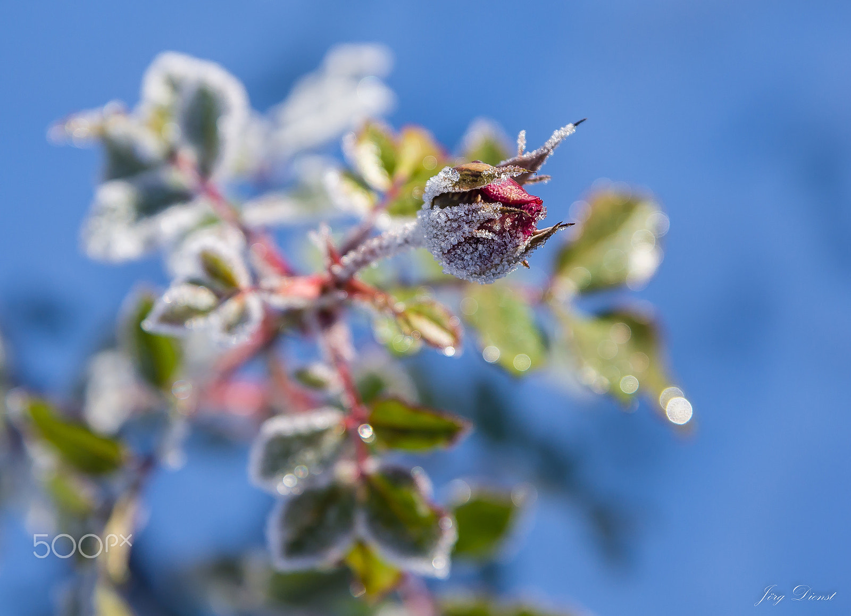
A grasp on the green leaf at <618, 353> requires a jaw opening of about 0.5 inches.
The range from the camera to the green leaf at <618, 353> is 5.7 inches.
